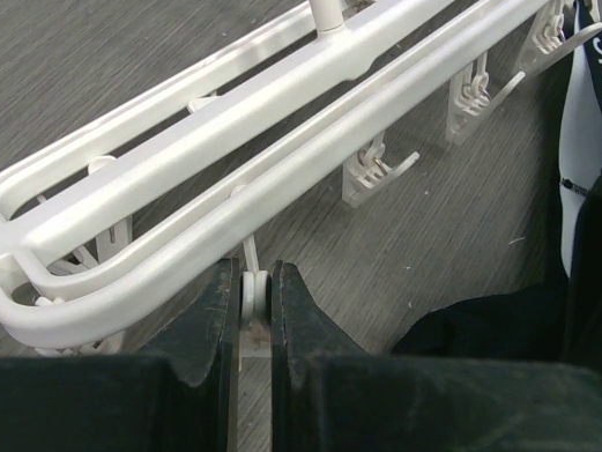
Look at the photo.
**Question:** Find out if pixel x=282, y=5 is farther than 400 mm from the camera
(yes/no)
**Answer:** no

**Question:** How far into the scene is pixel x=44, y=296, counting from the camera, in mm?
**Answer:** 117 mm

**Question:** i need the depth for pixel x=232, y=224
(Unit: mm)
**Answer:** 130 mm

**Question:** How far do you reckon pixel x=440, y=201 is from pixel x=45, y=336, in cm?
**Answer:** 20.8 cm

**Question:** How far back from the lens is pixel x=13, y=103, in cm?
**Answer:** 25.6 cm

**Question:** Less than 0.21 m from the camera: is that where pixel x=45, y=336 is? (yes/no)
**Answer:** yes

